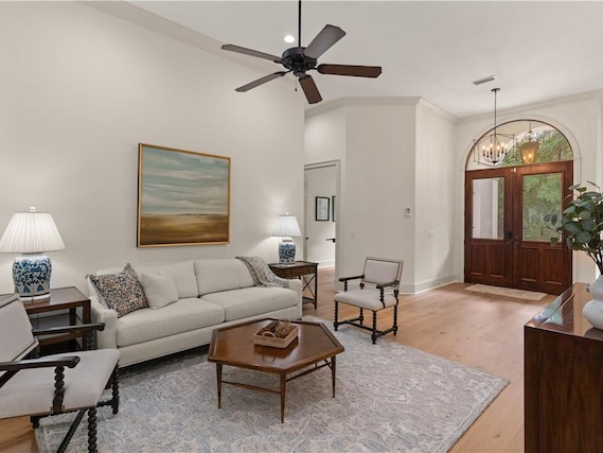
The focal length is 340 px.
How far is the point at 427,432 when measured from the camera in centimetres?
218

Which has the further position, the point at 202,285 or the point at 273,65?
the point at 273,65

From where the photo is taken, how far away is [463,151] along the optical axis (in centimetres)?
714

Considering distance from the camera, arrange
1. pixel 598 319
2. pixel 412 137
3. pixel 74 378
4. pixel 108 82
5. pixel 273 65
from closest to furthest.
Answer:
pixel 598 319 < pixel 74 378 < pixel 108 82 < pixel 273 65 < pixel 412 137

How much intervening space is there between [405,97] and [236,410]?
18.2 feet

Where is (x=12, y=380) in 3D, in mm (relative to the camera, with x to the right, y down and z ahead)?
(-1620, 861, 1910)

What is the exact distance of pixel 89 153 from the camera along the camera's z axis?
338 centimetres

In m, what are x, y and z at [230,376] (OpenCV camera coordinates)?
(-0.60, 1.26, 2.87)

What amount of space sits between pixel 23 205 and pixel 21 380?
69.6 inches

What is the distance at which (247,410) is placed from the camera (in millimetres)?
2392

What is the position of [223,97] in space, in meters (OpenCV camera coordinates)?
(-1.02, -1.68, 4.42)

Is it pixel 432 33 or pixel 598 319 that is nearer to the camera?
pixel 598 319

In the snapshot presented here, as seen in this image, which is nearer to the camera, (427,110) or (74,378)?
(74,378)

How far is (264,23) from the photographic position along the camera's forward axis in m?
3.75

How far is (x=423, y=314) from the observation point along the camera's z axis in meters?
4.82

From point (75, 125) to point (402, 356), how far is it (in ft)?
12.8

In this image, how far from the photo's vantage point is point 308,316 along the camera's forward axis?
4703mm

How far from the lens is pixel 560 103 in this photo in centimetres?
598

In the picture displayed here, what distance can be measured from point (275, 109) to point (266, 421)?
13.4 ft

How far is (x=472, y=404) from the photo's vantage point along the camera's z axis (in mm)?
2500

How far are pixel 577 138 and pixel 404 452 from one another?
20.7 ft

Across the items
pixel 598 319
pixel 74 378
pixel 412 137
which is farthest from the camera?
pixel 412 137

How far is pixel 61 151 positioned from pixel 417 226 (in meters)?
5.27
